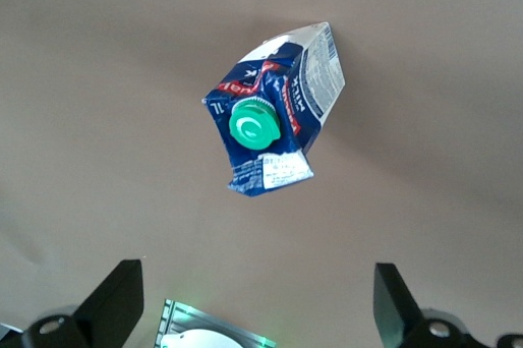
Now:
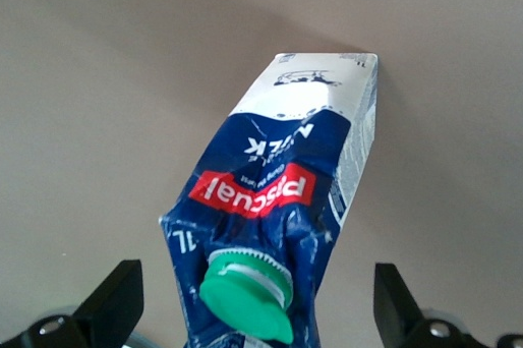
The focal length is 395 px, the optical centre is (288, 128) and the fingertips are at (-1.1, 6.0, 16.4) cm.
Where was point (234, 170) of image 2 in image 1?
[239, 80]
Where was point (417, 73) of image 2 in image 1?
[358, 27]
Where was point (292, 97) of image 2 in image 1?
[268, 46]
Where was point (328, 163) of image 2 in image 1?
[288, 60]
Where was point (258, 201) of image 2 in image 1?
[254, 88]
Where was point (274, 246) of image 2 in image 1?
[261, 92]
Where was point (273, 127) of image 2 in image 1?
[259, 61]
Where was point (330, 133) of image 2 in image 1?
[289, 50]
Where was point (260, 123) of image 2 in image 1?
[252, 63]
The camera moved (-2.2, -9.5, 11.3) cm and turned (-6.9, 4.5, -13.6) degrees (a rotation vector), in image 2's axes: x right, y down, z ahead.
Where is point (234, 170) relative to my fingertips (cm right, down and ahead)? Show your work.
Match in image 1: (239, 80)
Lens distortion: small
Without the rotation = (239, 80) rotated by (6.9, -4.5, 13.6) degrees = (225, 16)
Parallax in y = 16 - 170 = -154 px
Pixels from centre = 16 - 128 = -112 px
Depth = (focal length * move down - pixels from centre * move ahead) / parallax = (395 * (-9.5) - (-112) * 11.3) / (-154) = (-3752.5 - (-1265.6)) / (-154) = -2486.9 / (-154) = 16.1 cm
Right of the camera = (x - centre x) * depth / focal length = (234 - 288) * 16.1 / 395 = -2.2 cm
Down from the camera = (y - centre y) * depth / focal length = (170 - 128) * 16.1 / 395 = 1.7 cm
From the fingertips = (right, down, depth) - fingertips = (-2.2, 1.7, 16.1) - (-1.1, 6.0, 16.4) = (-1.1, -4.3, -0.3) cm
Would the fingertips close on that exact spot? no
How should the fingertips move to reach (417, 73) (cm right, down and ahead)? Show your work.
Match in image 1: (358, 27)
Lens distortion: small
Without the rotation = (358, 27) rotated by (6.9, -4.5, 13.6) degrees = (356, -7)
Parallax in y = -7 - 73 = -80 px
Pixels from centre = -7 - 128 = -135 px
Depth = (focal length * move down - pixels from centre * move ahead) / parallax = (395 * (-9.5) - (-135) * 11.3) / (-80) = (-3752.5 - (-1525.5)) / (-80) = -2227 / (-80) = 27.8 cm
Right of the camera = (x - centre x) * depth / focal length = (417 - 288) * 27.8 / 395 = 9.1 cm
Down from the camera = (y - centre y) * depth / focal length = (73 - 128) * 27.8 / 395 = -3.9 cm
From the fingertips = (right, down, depth) - fingertips = (9.1, -3.9, 27.8) - (-1.1, 6.0, 16.4) = (10.2, -9.9, 11.4) cm
Would the fingertips close on that exact spot? no
